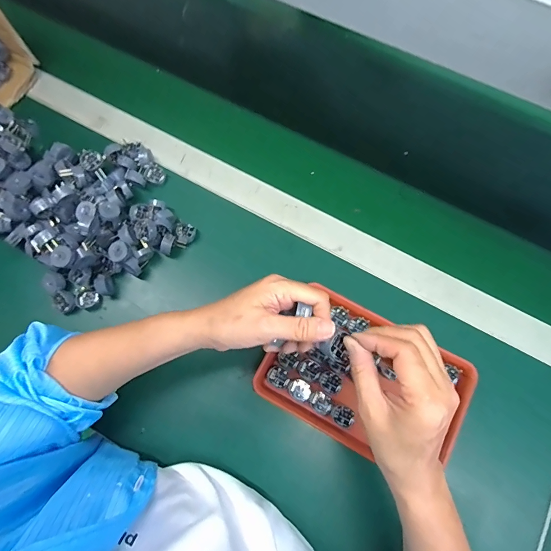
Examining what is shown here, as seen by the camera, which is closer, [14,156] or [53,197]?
[53,197]

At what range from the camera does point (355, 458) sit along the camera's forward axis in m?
0.40

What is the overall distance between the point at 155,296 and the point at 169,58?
2.541ft

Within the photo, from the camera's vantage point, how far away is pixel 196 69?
3.197 ft

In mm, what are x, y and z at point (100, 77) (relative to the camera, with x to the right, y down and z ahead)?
(-296, -335, 585)

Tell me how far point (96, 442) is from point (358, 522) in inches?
11.94

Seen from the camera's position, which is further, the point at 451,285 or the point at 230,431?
the point at 451,285

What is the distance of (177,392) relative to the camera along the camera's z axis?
0.43 meters

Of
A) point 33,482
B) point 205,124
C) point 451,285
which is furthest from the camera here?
point 205,124

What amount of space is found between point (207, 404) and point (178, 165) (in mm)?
347

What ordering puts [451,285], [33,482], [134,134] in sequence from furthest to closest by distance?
[134,134] > [451,285] > [33,482]

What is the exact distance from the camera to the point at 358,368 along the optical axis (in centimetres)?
28.1

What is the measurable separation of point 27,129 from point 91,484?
1.679 feet

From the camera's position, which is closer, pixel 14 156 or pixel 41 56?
pixel 14 156

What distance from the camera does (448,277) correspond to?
48.6 centimetres

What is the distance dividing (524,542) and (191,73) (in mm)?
1177

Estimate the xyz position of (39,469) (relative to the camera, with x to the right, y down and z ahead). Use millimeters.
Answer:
(-197, 162, 289)

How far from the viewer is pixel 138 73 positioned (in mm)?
586

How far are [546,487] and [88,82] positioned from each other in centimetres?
87.8

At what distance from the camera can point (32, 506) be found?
0.27m

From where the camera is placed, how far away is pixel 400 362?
0.26 meters

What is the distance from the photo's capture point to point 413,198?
2.077ft

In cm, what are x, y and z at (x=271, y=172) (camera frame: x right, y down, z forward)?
(-0.8, -20.6, 69.3)
